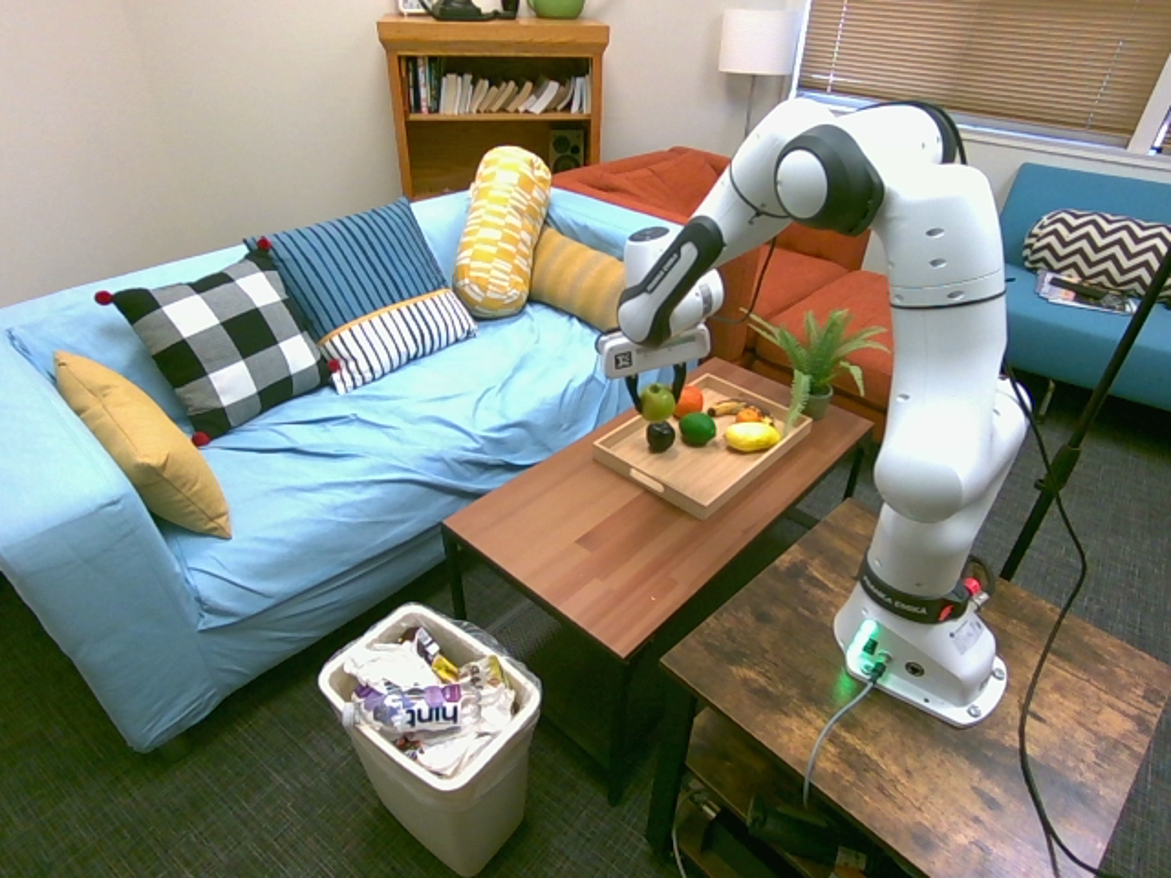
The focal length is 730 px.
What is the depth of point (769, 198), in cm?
88.6
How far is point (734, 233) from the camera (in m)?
0.932
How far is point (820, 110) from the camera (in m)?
0.825
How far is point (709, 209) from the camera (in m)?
0.941
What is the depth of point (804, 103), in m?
0.829
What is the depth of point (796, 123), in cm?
82.2
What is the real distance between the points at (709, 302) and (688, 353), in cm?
19.1
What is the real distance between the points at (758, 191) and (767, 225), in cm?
5.2
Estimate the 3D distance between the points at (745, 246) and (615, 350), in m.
0.358
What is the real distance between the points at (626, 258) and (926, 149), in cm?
49.9
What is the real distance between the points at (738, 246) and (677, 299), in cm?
11.5
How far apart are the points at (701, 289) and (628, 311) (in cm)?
12.0
